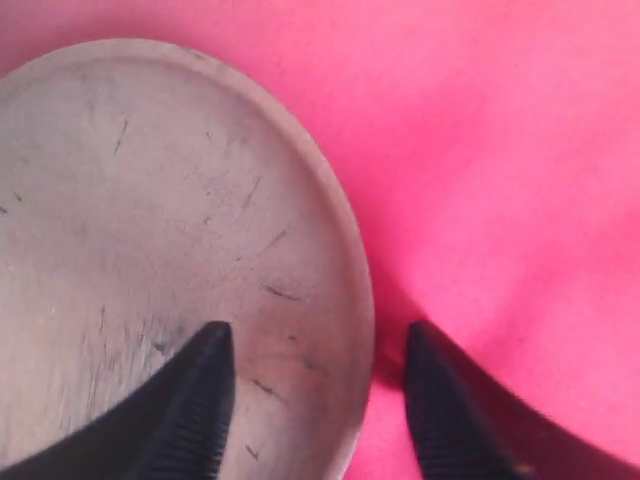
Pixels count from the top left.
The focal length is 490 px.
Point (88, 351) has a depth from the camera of 142 mm.
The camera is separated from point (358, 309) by 117 mm.
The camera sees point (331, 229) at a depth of 120 mm.
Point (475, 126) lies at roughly 119 mm from the camera.
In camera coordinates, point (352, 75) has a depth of 127 mm.
